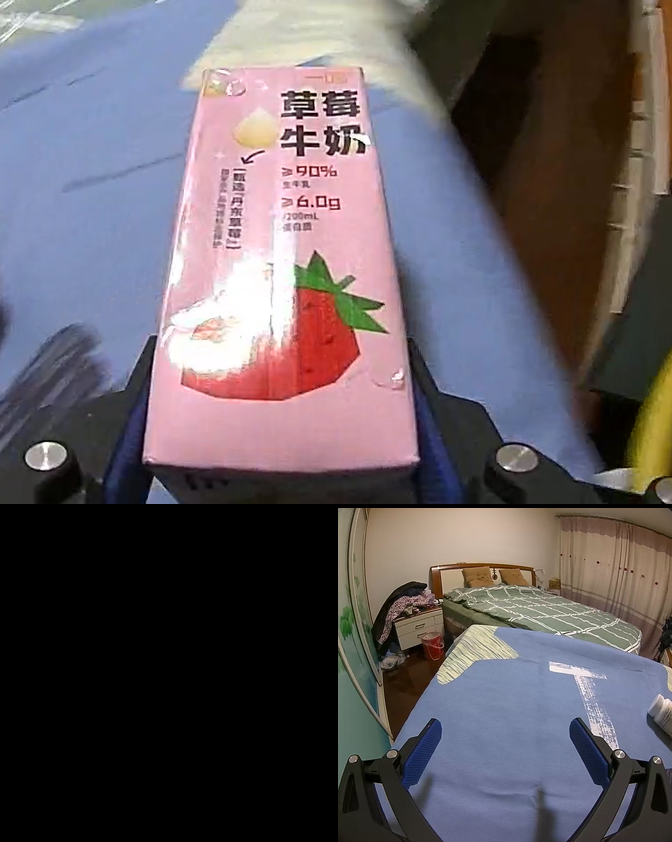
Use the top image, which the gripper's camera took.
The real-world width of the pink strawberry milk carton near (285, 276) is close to 1.8 inches.
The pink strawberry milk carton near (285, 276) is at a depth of 4.2 inches.
